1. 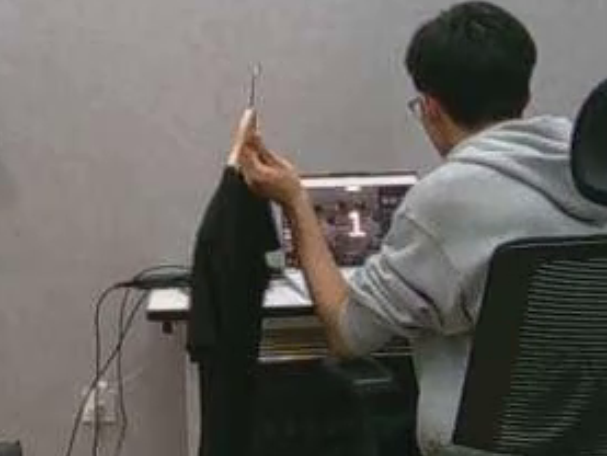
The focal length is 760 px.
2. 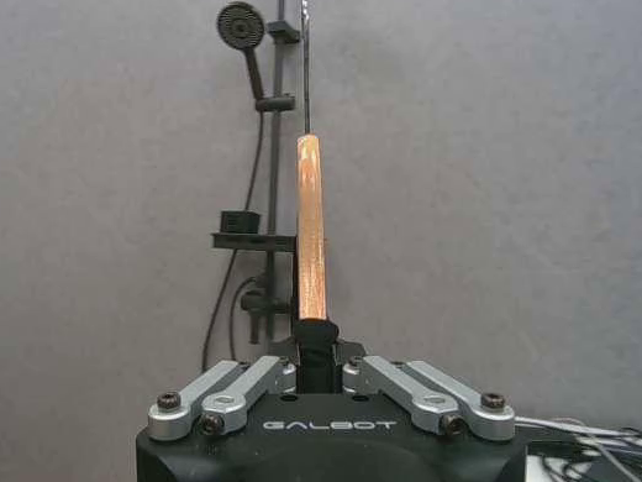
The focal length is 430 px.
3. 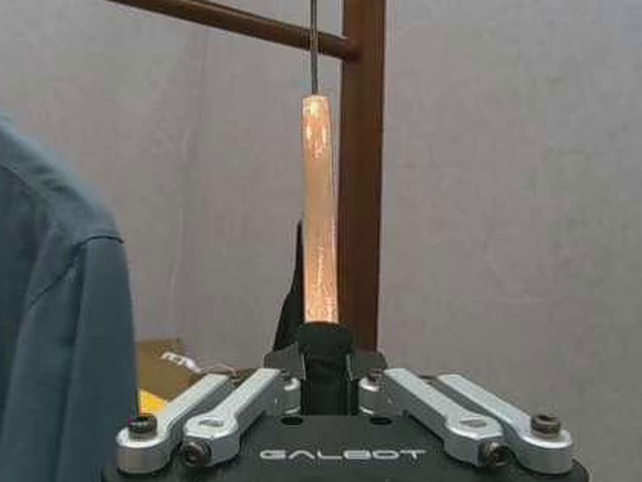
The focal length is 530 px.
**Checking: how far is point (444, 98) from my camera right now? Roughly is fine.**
approx. 1.1 m

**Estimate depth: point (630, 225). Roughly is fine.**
approx. 0.9 m

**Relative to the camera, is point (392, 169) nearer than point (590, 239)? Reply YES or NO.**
NO

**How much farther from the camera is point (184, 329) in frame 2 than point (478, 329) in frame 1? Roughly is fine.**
0.3 m

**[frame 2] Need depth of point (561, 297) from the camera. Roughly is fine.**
approx. 0.9 m

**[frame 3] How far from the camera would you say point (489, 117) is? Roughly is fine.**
approx. 1.0 m

